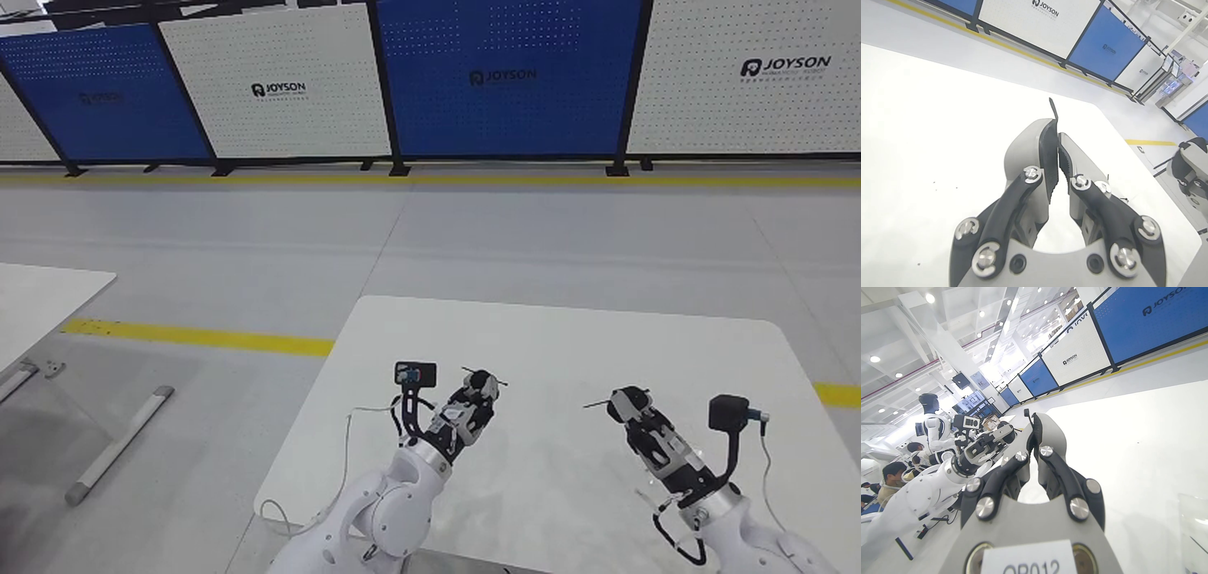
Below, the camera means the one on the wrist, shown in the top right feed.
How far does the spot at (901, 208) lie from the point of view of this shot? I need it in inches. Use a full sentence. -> From the viewpoint of this photo, the spot at (901, 208) is 9.1in away.
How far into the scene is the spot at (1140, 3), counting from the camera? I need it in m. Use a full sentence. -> Along the camera's viewing axis, the spot at (1140, 3) is 3.965m out.
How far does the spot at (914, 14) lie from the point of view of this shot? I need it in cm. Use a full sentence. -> The distance between the lens and the spot at (914, 14) is 155.2cm.
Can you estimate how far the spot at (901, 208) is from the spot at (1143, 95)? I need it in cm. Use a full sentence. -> The actual distance between the spot at (1143, 95) and the spot at (901, 208) is close to 370.3cm.
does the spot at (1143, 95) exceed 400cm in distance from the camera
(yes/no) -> No.
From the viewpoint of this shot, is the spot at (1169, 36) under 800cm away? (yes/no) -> Yes.
